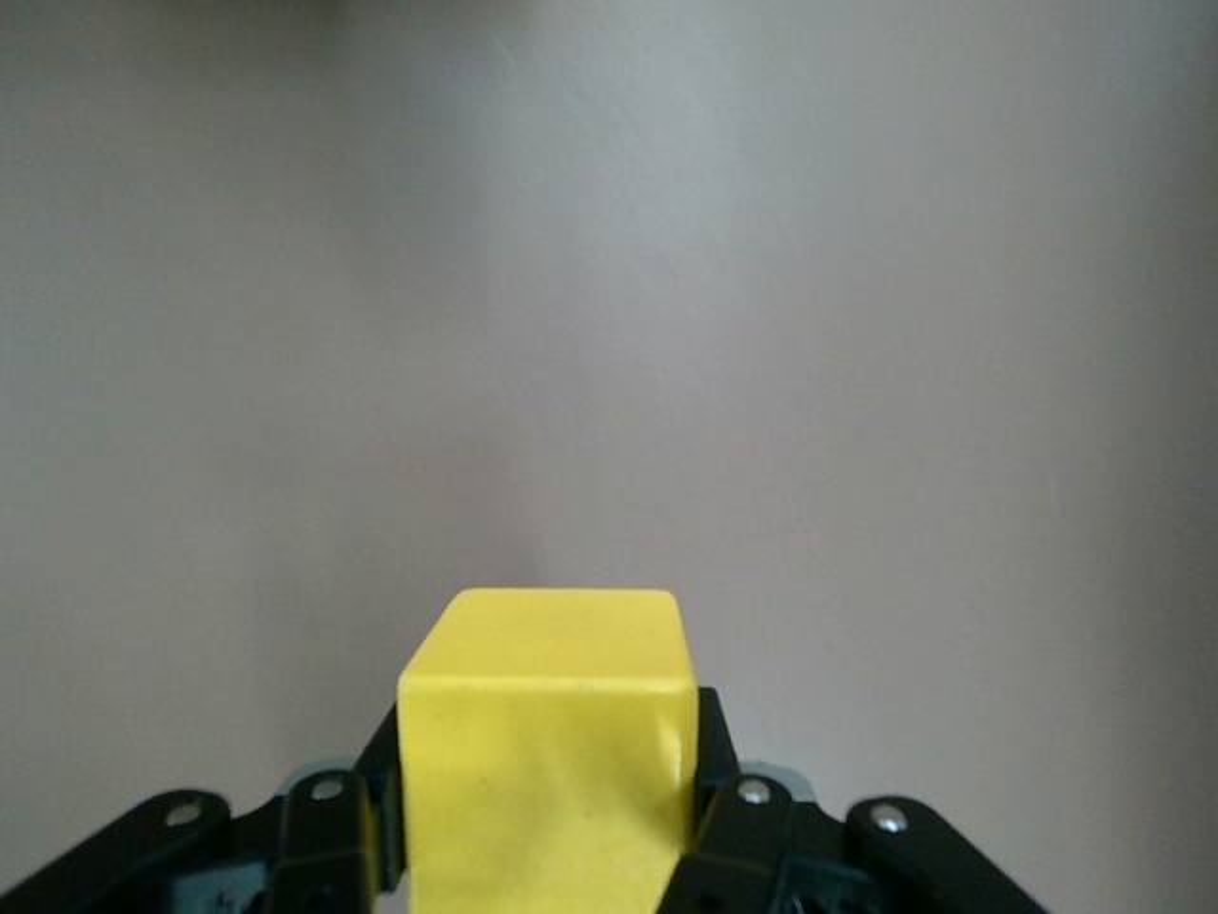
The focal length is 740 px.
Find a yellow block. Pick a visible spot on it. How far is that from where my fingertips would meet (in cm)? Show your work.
Where the fingertips would meet: at (565, 728), depth ≈ 16.4 cm
Yellow block: at (547, 703), depth ≈ 12.1 cm
Ahead = object depth − fingertip depth = 12.1 − 16.4 = -4.3 cm
Right of the fingertips ≈ 0.0 cm
Down from the fingertips ≈ -2.0 cm
Total distance = √(ahead² + right² + down²) = √((-4.3)² + 0.0² + (-2.0)²) = 4.7 cm
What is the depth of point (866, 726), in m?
0.382
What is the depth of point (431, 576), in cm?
35.5
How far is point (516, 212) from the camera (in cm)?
33.8
